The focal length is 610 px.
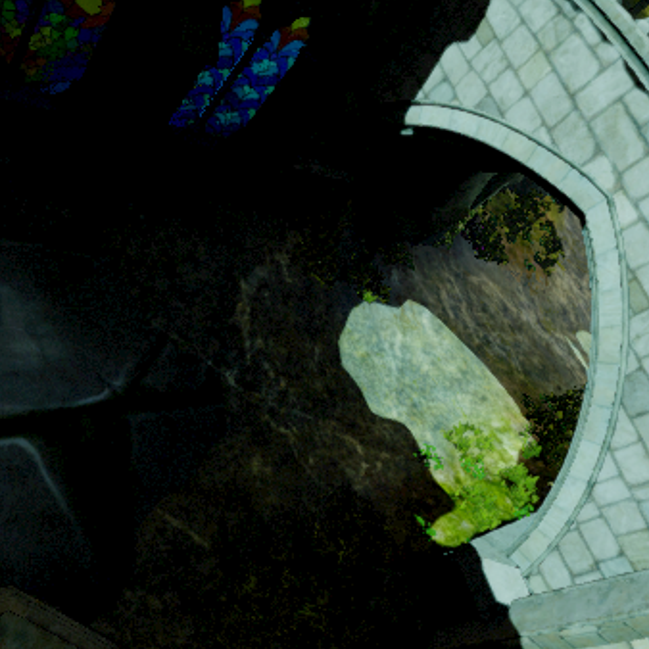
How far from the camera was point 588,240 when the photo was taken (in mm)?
8697

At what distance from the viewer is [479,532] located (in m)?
11.4

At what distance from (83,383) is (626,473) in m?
7.61

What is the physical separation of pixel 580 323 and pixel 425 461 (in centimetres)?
1240

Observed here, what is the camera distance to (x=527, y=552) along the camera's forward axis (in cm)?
901

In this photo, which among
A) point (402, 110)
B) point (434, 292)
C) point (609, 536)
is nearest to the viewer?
point (609, 536)

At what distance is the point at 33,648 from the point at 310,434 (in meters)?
5.81

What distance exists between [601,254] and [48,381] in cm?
774

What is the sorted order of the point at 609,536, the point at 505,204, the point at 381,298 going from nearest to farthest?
the point at 609,536, the point at 381,298, the point at 505,204

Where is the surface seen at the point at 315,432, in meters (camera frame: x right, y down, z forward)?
(-0.18, 2.06, 11.16)

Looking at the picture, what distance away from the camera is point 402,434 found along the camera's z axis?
12401 millimetres

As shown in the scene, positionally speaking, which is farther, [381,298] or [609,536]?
[381,298]

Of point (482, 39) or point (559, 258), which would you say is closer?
point (482, 39)

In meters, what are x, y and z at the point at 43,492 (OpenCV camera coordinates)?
(-3.66, 2.21, 7.57)

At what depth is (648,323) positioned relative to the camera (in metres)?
8.10

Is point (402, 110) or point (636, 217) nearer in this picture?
point (636, 217)

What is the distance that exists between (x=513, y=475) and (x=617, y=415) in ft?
17.0

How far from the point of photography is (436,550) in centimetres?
1067

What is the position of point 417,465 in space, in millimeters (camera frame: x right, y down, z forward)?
(1811, 2850, 12021)

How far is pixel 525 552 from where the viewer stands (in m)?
9.03

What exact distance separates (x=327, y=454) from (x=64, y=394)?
15.5ft

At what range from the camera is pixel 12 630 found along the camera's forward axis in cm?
625

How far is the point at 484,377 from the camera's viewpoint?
1517 centimetres
